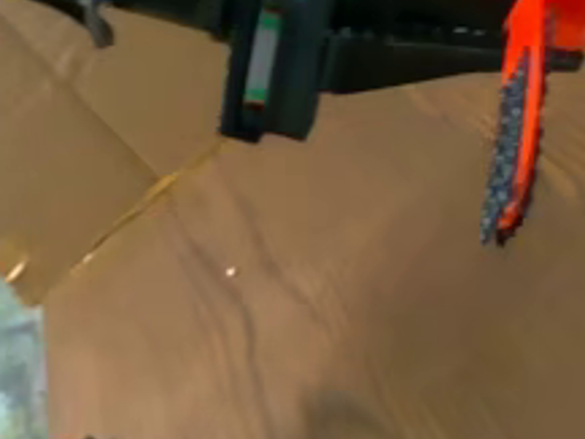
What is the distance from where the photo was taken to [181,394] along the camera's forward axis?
0.705m

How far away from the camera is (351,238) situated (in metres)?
0.703

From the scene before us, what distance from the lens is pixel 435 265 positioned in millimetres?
613

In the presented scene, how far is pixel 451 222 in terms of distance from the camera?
634mm

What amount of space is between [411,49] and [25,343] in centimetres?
91.7

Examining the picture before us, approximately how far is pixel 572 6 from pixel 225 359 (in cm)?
51.7

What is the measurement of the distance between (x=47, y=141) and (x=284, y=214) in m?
0.327

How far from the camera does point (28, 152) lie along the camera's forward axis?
38.62 inches

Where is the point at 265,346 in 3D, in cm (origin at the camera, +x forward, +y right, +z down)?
(67.8, -1.9, 9.6)

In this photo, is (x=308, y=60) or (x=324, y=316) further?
(x=324, y=316)

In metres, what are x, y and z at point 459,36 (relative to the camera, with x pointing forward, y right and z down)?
(0.247, 0.048, -0.053)

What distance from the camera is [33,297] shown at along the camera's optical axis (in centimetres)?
104.6

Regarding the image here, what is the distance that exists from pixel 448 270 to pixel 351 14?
37.9cm

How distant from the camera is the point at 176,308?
810 mm

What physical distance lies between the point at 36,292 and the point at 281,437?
1.787 feet

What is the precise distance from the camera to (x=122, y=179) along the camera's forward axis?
101.8 cm

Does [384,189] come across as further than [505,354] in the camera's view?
Yes

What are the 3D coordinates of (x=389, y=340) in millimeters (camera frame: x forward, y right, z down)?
(588, 66, 81)

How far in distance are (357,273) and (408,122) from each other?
6.95 inches

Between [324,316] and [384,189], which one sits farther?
[384,189]

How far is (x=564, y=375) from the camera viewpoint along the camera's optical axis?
472mm

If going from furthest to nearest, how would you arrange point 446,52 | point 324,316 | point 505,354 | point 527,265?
1. point 324,316
2. point 527,265
3. point 505,354
4. point 446,52

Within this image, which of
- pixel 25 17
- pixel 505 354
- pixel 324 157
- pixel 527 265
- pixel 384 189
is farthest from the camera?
pixel 25 17
